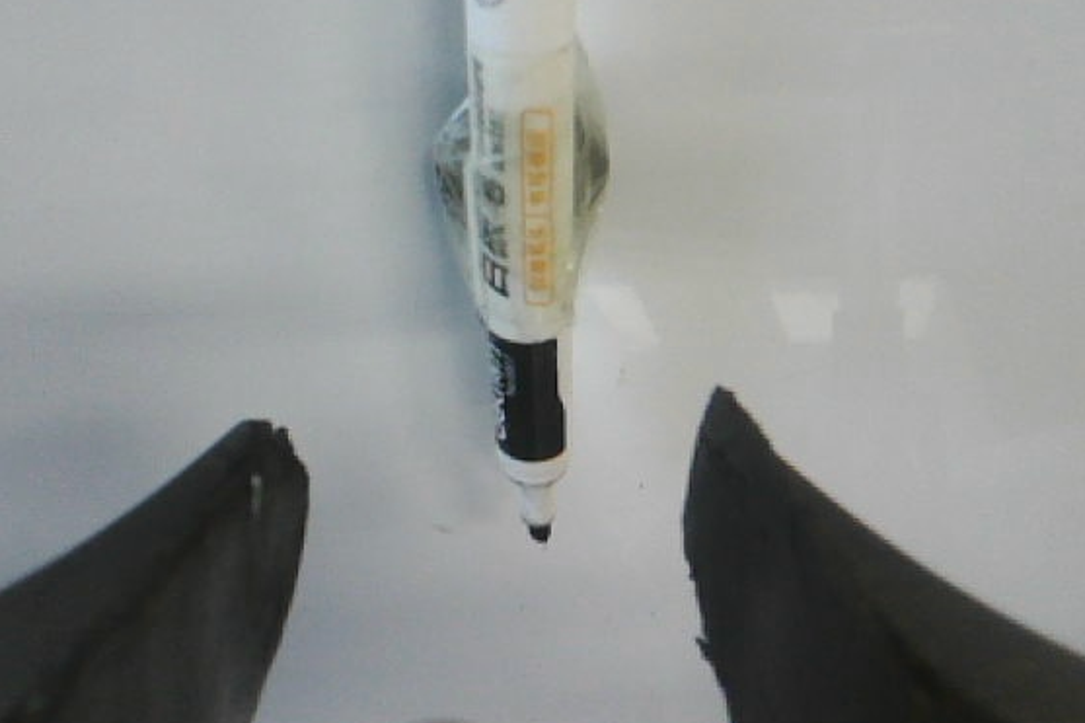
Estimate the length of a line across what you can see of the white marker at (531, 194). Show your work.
Real span ≈ 1.8 cm
Edge pixels: (466, 194), (573, 194)
Span in pixels = 573 - 466 = 107 px
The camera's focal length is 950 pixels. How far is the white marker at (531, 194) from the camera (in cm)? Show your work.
Depth = focal length * real span / span in pixels = 950 * 1.8 / 107 = 16.0 cm
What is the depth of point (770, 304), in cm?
19.2
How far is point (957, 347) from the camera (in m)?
0.198
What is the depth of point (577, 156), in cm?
16.0
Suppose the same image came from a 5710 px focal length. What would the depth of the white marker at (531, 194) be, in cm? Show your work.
Depth = focal length * real span / span in pixels = 5710 * 1.8 / 107 = 96.1 cm
